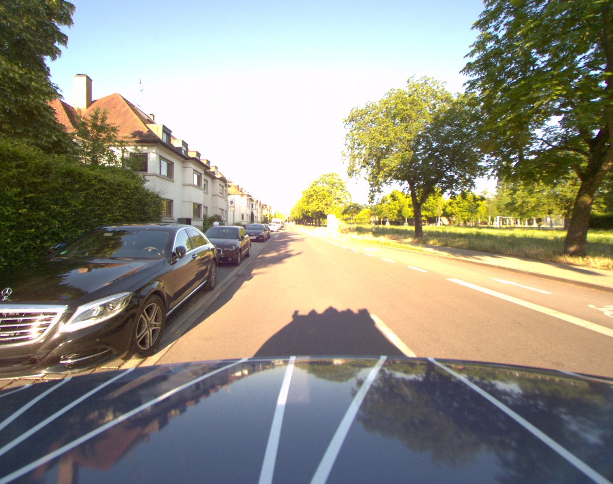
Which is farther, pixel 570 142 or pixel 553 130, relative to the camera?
pixel 553 130

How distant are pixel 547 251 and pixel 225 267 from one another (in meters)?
12.5

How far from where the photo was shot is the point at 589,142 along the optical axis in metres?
8.77

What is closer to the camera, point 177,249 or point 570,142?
point 177,249

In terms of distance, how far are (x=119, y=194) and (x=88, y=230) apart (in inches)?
71.9

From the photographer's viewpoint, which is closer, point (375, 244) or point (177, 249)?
point (177, 249)

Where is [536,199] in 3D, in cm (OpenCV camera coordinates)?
(2713, -516, 3289)

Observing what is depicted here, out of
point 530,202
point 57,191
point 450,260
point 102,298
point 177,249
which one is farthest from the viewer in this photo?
point 530,202

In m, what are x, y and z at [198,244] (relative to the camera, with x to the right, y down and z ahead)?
(-2.30, 0.04, 5.58)

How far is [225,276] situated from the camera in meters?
8.38

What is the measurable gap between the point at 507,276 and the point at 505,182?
4278mm

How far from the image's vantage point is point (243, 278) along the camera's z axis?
8359mm

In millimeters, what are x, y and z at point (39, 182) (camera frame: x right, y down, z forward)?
(-6288, -1399, 5902)

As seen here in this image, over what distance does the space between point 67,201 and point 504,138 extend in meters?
14.1

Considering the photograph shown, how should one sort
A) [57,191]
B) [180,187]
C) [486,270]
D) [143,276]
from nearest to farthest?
[143,276], [57,191], [486,270], [180,187]

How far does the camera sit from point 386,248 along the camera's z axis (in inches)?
598

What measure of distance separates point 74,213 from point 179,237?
469cm

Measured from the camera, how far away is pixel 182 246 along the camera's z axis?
4.66 m

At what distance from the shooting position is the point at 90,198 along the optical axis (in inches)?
293

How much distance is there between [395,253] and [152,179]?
16.2m

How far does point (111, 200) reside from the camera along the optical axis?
27.9ft

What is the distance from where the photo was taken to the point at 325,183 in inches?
2301

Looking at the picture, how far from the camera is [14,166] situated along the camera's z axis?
520 centimetres
